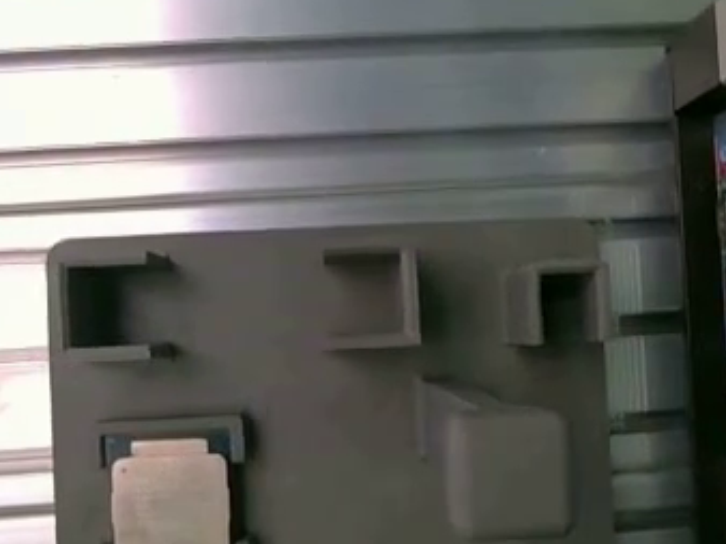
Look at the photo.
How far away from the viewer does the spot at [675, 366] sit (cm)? 34.6 centimetres
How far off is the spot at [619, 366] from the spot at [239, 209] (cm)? 16.6 centimetres
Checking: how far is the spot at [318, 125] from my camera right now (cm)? 34.5 centimetres
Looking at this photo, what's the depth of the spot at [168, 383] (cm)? 33.1 centimetres
